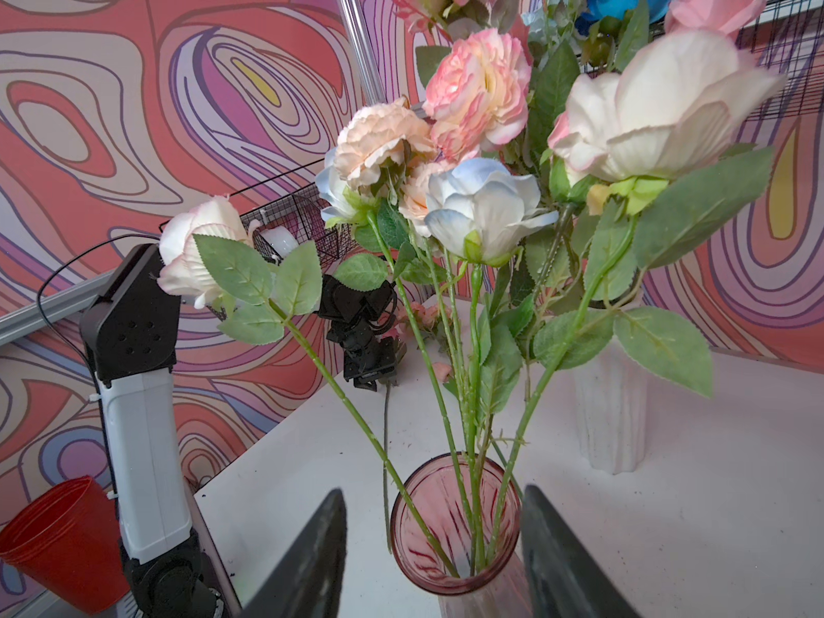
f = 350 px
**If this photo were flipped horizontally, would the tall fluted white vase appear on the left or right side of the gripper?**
left

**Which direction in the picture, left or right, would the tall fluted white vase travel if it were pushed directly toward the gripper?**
left

